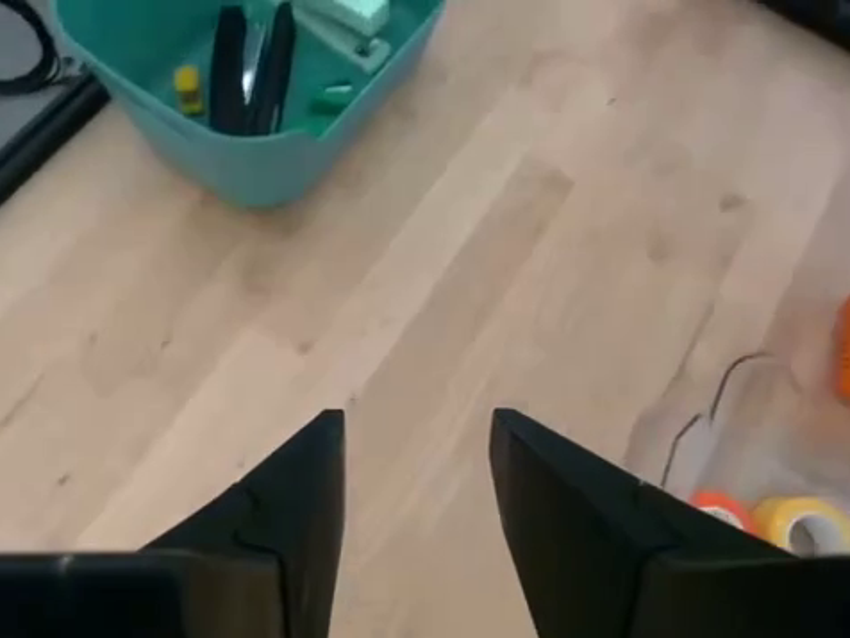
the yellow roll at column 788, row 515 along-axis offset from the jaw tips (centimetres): 22.0
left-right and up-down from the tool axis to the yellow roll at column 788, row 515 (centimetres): right by 27.3, down by 19.2
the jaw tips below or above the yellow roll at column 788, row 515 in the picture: above
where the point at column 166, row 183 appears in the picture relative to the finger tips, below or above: above
